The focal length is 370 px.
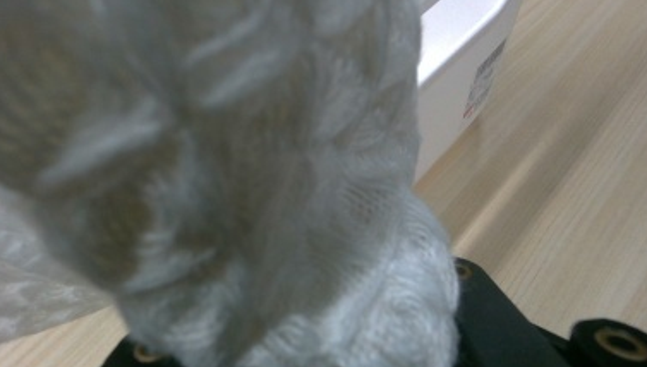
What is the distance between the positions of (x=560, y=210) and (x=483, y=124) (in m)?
0.063

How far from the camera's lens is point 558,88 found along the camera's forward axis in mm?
224

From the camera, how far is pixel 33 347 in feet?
0.598

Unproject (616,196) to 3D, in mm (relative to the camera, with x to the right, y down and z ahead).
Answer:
(142, 6, 182)

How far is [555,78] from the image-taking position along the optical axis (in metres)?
0.229

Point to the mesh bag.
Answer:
[235,192]

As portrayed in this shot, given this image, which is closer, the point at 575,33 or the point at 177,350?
the point at 177,350

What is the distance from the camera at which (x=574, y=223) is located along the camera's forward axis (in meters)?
0.177

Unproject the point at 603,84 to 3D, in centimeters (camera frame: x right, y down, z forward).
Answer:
(16.4, -5.8, 22.0)

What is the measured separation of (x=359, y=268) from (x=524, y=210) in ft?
0.508

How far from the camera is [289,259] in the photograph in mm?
61

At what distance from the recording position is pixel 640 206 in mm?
177

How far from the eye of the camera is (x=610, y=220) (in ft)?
0.577

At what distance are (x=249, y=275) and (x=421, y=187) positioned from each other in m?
0.154

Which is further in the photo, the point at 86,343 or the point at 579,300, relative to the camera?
the point at 86,343

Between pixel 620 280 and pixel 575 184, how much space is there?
4.9 centimetres

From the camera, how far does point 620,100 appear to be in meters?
0.213

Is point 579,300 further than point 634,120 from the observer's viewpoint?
No
